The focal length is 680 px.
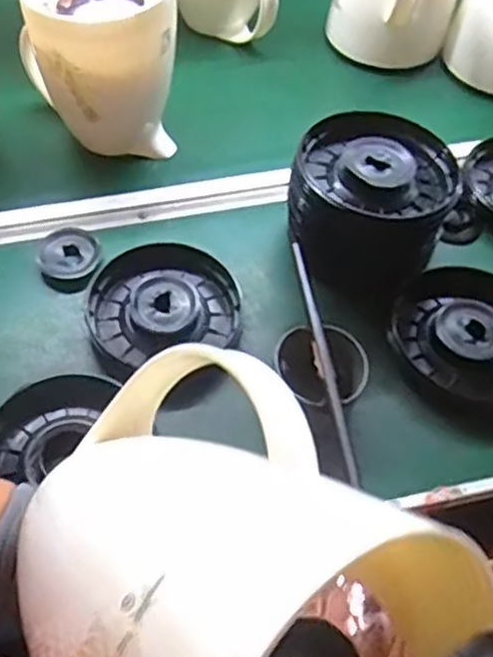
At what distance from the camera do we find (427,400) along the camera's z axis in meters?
0.614

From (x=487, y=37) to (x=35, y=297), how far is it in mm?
583

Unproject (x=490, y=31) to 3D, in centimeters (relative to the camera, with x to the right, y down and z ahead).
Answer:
(27.4, -33.7, 77.9)

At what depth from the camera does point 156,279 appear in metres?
0.618

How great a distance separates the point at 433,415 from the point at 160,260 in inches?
10.86

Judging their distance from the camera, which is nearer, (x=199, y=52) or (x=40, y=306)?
(x=40, y=306)

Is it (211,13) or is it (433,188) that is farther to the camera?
(211,13)

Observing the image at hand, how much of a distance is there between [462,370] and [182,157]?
35.6 cm

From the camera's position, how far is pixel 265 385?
31.4 centimetres

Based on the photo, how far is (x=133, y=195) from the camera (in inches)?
26.99

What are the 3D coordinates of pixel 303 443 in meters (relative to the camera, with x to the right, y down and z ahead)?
(0.023, 0.048, 0.295)

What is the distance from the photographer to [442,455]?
588mm

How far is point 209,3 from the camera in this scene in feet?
2.598

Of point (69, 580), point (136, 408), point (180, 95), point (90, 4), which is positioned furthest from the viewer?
point (180, 95)

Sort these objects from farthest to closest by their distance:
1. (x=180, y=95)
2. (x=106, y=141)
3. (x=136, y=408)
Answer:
(x=180, y=95) > (x=106, y=141) > (x=136, y=408)

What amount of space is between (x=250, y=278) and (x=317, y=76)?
0.329 meters

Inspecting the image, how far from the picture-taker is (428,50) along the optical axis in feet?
2.705

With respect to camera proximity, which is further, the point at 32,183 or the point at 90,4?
the point at 32,183

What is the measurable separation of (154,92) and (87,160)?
0.116 meters

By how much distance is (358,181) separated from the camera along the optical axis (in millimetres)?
610

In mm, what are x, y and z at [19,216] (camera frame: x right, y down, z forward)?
(-226, -111, 654)

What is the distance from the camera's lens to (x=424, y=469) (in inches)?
22.85

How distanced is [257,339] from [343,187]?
0.156 meters
